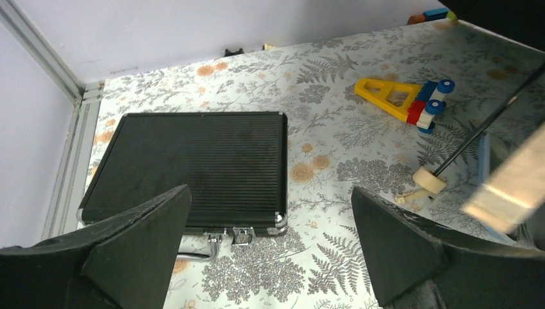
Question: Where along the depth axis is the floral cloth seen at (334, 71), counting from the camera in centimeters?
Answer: 62.7 cm

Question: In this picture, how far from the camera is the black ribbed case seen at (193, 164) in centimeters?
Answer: 41.9 cm

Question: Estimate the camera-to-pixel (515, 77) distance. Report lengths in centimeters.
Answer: 58.7 cm

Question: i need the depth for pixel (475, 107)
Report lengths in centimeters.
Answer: 54.3 cm

